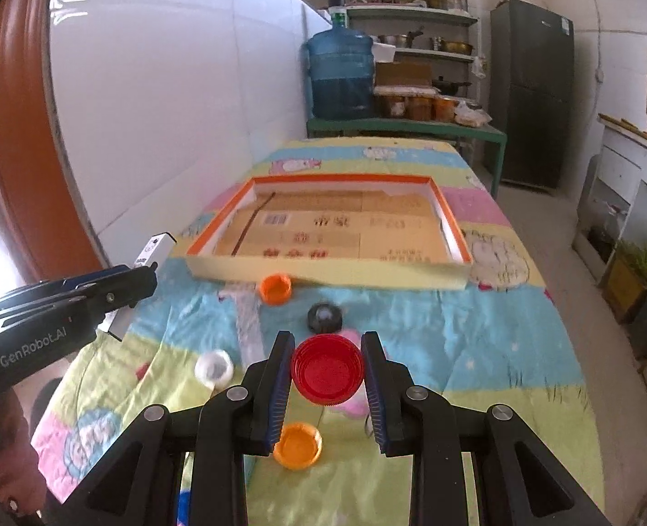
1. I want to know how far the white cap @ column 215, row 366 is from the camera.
Close to 8.0 in.
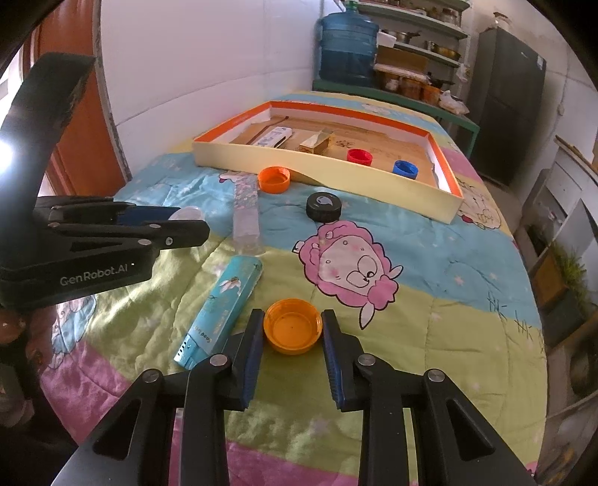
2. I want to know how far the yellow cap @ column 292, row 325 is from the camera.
Close to 4.7 in.
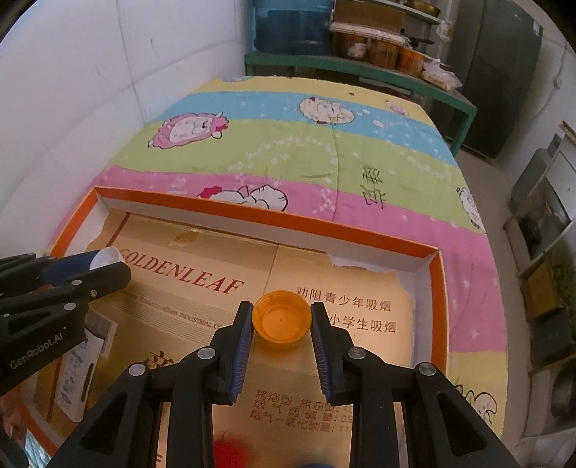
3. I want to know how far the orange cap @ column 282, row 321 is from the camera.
Close to 4.5 in.
